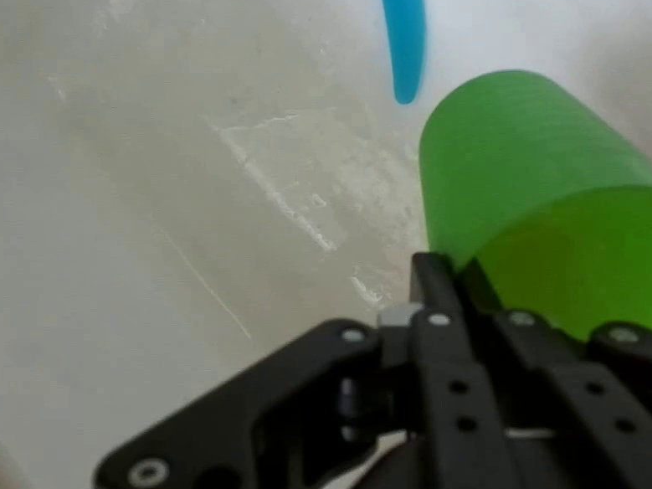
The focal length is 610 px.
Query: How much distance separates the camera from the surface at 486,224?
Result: Maybe 15.3 cm.
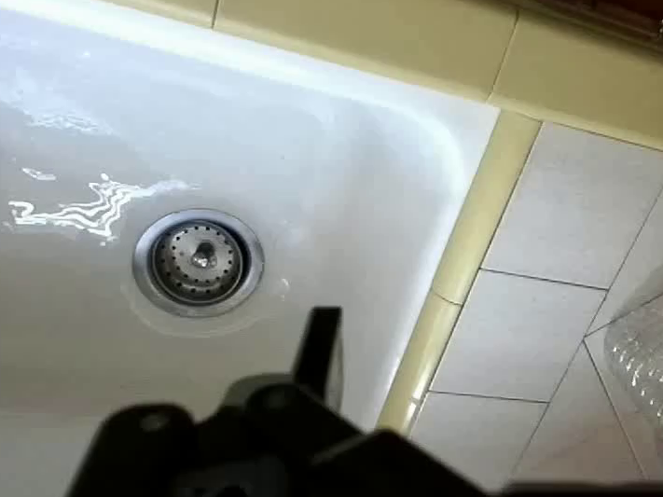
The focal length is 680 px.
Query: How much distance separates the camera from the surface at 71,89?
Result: Maybe 53.0 cm.
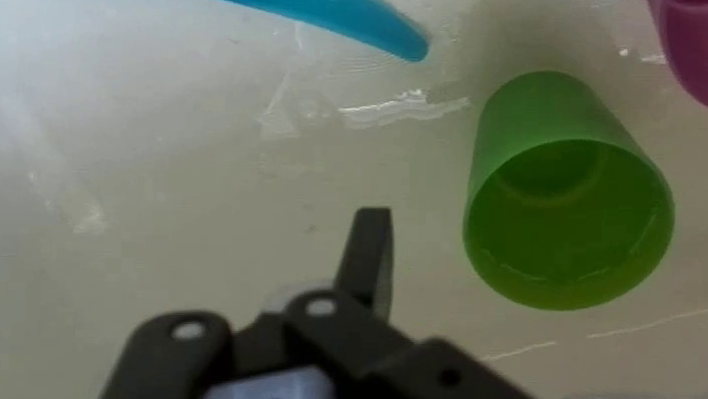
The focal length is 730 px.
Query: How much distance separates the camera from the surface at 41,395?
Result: Maybe 36.8 cm.
